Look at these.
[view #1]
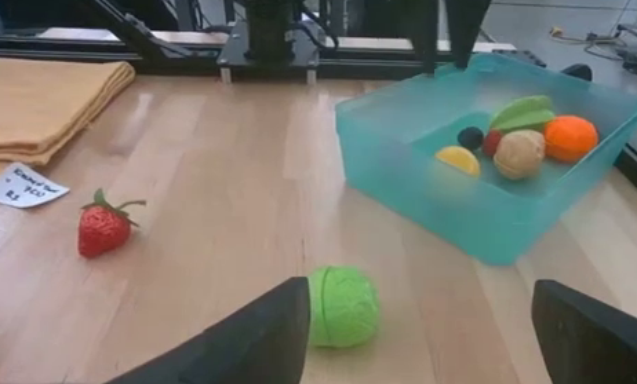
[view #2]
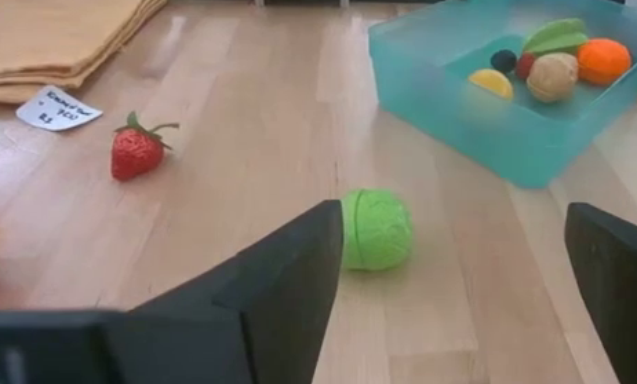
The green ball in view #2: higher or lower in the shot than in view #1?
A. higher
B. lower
A
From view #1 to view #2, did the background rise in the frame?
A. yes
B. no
A
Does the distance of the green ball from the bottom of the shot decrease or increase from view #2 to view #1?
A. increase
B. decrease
B
